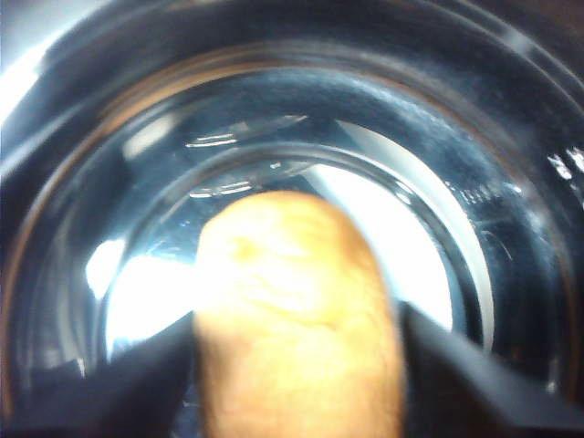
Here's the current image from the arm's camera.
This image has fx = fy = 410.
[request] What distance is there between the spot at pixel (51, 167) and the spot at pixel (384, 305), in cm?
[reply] 10.5 centimetres
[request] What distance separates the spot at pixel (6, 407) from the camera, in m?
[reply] 0.124 metres
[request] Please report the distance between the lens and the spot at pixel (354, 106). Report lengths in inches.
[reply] 5.6 inches
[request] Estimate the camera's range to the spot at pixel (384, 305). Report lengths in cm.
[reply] 10.2 centimetres
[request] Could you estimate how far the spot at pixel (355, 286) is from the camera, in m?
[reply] 0.097 metres
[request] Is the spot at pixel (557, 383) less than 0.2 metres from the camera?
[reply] Yes
